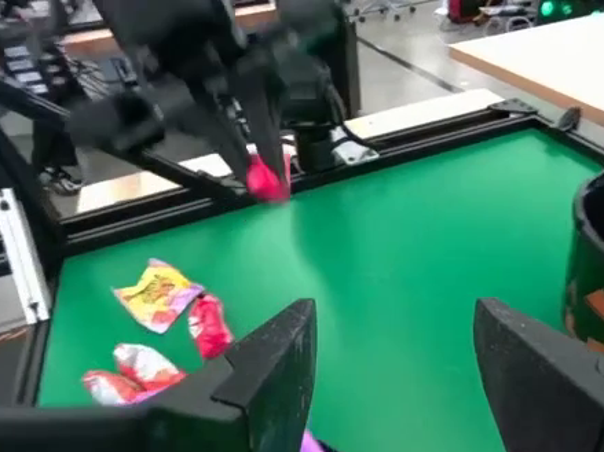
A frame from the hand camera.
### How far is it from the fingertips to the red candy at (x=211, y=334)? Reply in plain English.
I estimate 13.8 in.

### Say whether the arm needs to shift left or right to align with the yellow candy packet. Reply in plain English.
From what I can see, left.

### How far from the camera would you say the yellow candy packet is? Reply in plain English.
Its depth is about 18.9 in.

